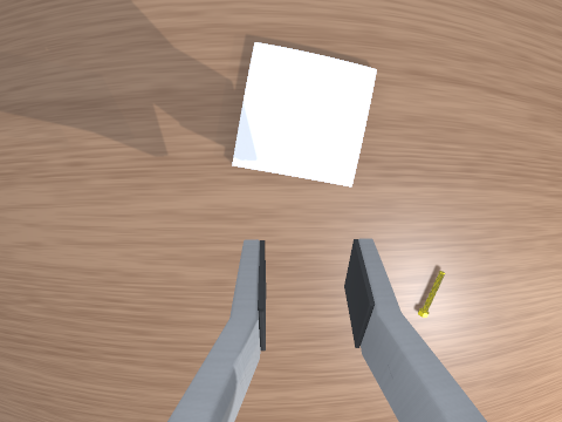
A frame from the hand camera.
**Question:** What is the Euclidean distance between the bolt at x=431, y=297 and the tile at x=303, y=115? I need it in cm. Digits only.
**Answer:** 12.6

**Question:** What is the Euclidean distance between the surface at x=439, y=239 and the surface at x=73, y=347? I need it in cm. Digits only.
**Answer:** 23.5

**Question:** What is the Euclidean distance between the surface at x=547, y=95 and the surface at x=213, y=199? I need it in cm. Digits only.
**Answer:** 20.5

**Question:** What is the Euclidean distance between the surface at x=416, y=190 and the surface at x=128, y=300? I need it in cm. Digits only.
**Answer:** 16.8

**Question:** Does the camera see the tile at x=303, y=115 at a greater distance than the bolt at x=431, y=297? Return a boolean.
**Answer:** False

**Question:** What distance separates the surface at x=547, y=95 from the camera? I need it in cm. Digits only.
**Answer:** 16.2

